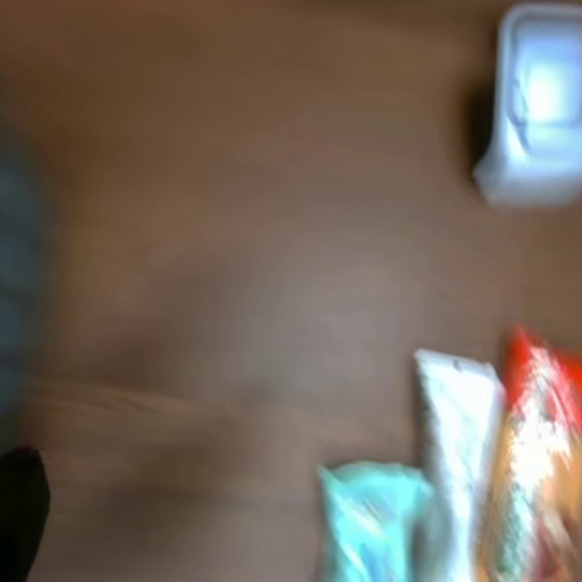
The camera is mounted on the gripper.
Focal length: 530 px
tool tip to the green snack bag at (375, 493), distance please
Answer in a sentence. The distance separating the green snack bag at (375, 493) from the fingertips is 13.0 inches.
